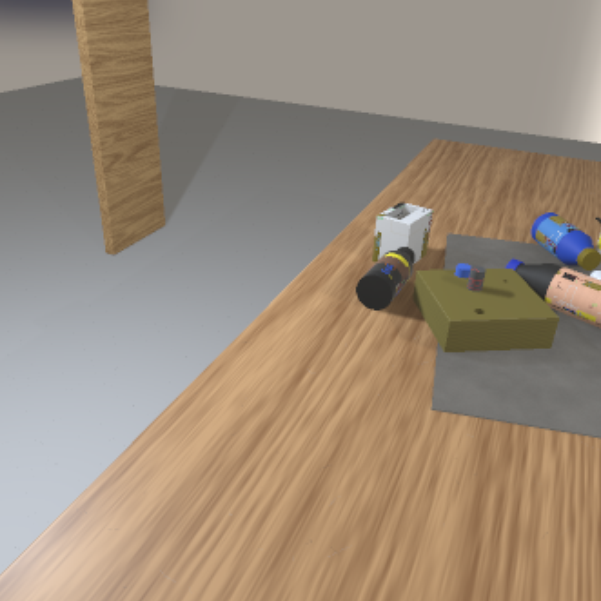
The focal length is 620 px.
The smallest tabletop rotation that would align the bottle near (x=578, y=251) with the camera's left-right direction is 80 deg.
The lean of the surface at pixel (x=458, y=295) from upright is 89 deg.
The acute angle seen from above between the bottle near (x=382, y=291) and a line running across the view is 64 deg.
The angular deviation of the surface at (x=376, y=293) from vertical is 0 deg.
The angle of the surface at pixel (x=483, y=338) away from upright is 0 deg.
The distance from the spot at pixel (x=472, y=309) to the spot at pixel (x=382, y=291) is 0.12 m.
